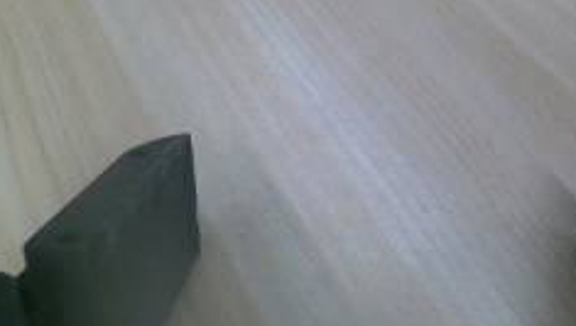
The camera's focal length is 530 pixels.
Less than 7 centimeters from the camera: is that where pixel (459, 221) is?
No
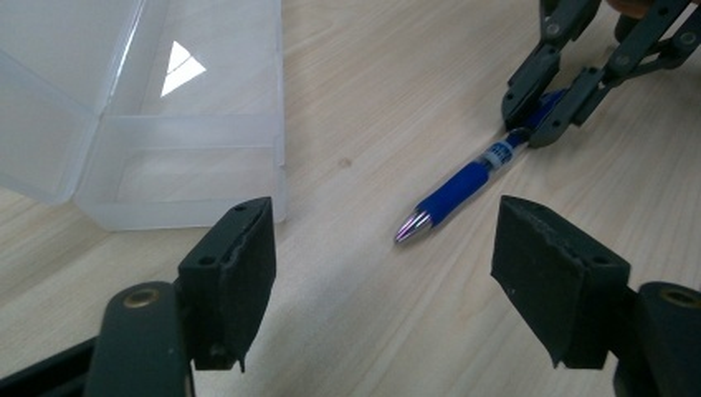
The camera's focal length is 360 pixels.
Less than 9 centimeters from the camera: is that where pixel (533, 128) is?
No
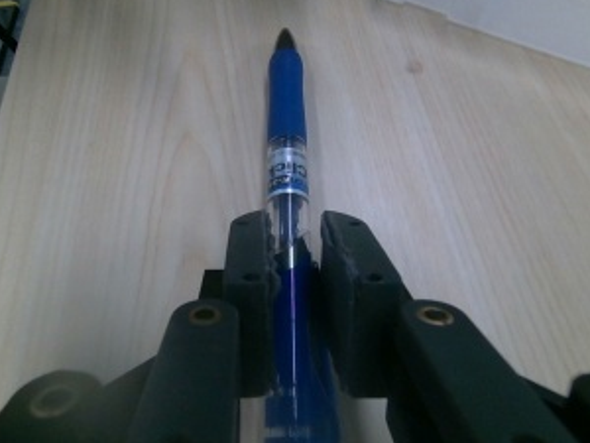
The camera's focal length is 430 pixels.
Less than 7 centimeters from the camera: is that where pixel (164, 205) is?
No
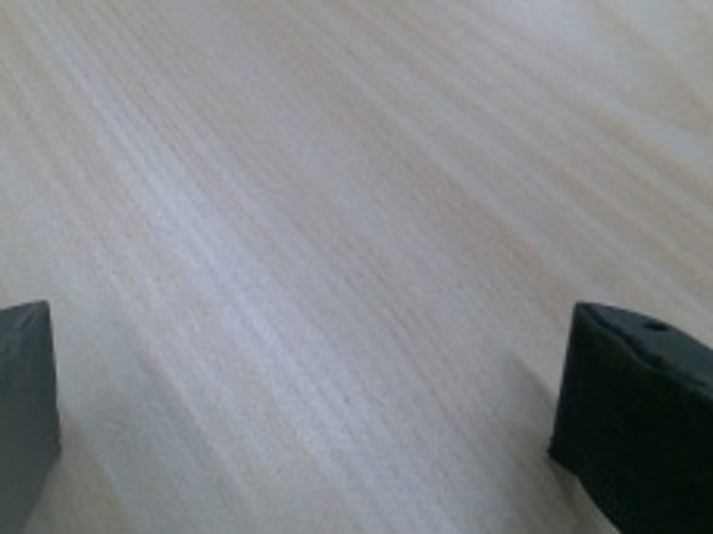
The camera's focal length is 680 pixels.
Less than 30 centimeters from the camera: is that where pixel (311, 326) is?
Yes
